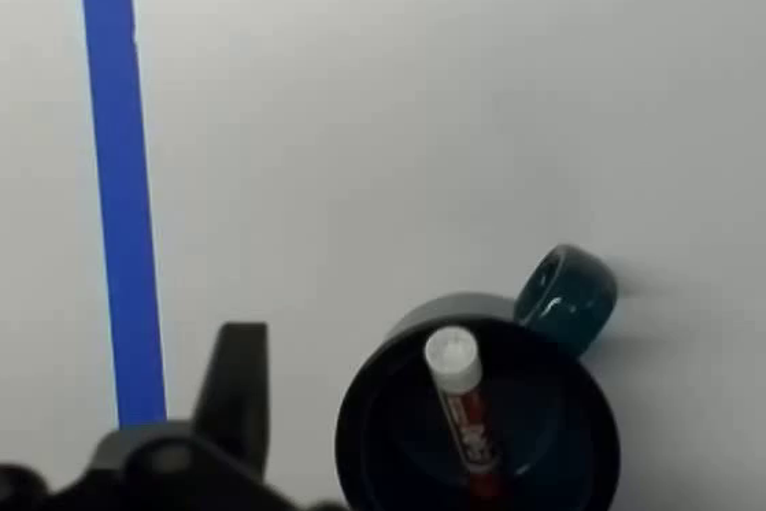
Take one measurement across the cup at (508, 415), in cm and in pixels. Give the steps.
Real span ≈ 9.9 cm
Opposite edges: (338, 419), (611, 414)
Span in pixels = √((611 - 338)² + (419 - 414)²) = 273 px
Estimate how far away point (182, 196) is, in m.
0.463
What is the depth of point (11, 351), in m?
0.481
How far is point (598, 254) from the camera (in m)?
0.443
